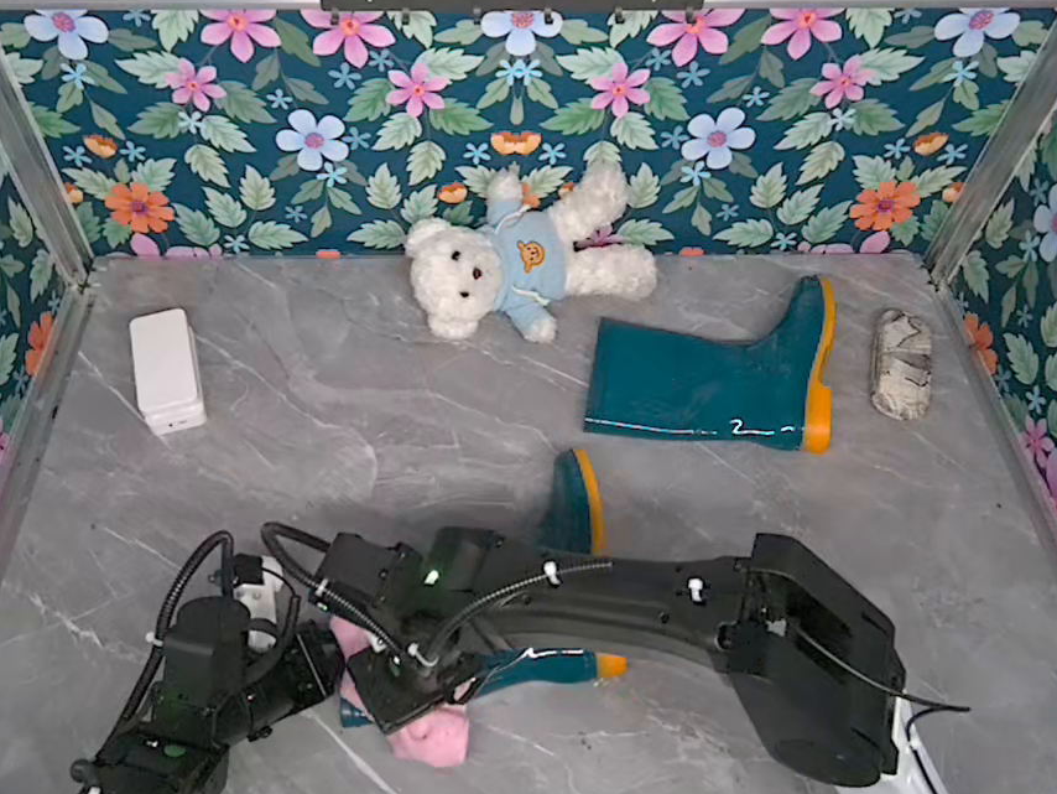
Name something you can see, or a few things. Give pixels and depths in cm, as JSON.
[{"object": "white rectangular box", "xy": [163, 374], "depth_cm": 105.4}, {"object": "grey white crumpled rag", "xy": [901, 377], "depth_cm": 106.5}, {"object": "white teddy bear blue shirt", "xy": [526, 255], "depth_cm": 111.5}]
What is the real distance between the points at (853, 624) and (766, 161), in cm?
75.5
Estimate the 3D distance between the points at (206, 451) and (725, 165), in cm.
73.0
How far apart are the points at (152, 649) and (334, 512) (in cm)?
32.4
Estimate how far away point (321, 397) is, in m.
1.093
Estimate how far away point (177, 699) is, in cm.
67.6
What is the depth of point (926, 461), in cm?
102.9
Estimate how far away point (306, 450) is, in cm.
105.0
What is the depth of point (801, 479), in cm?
101.6
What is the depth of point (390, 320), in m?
1.170
